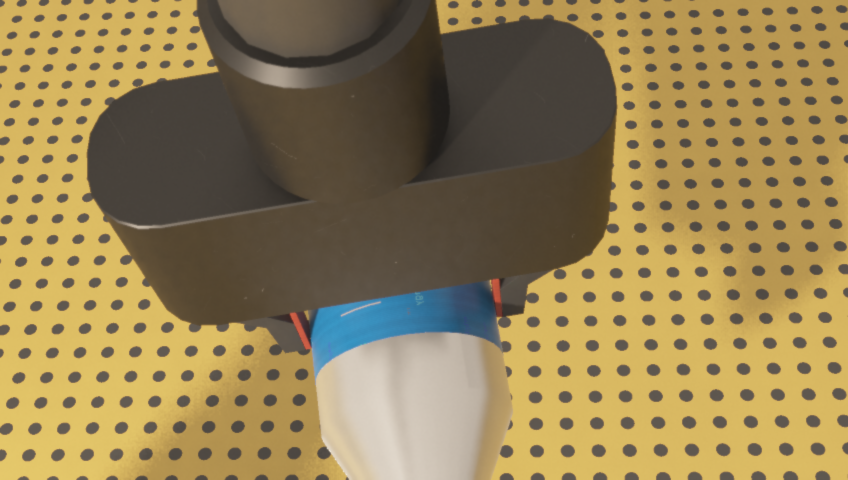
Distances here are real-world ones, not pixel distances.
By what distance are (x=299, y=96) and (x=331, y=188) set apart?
40mm

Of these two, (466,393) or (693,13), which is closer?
(466,393)

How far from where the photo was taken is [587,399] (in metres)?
0.57

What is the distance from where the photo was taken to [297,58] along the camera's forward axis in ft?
0.89

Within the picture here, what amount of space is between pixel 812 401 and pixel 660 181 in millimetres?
137

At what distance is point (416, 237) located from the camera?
347 millimetres

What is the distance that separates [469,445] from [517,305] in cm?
5.5

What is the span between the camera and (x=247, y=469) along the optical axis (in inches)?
22.14

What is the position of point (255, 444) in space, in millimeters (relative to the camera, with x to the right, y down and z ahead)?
(-75, 91, 569)

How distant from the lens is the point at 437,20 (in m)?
0.29

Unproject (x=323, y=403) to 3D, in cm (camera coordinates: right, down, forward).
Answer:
(-3.3, 5.4, 42.3)

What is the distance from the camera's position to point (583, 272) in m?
0.61

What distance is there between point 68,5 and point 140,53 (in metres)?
0.06

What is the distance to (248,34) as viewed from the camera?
27.2 centimetres

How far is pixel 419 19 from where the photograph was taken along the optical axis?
0.28 metres

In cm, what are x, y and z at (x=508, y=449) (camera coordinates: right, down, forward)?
(3.7, 9.1, 55.9)

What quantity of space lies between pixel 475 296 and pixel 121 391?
22.9cm

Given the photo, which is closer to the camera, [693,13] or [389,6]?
[389,6]

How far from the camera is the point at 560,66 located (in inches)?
13.14

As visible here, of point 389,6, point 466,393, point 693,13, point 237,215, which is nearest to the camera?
point 389,6

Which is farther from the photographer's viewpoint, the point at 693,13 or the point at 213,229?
the point at 693,13

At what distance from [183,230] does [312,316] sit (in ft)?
0.39

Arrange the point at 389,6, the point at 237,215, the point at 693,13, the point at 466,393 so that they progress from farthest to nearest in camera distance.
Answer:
the point at 693,13 → the point at 466,393 → the point at 237,215 → the point at 389,6
